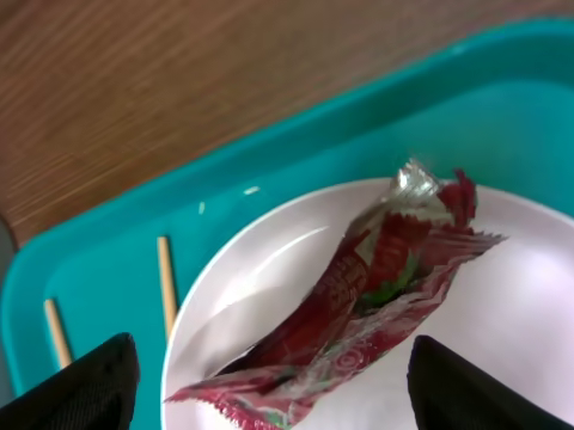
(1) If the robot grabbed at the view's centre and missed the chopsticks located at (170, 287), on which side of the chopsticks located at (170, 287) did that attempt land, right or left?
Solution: right
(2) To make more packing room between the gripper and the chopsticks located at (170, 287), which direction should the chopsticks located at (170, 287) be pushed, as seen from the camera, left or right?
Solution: left
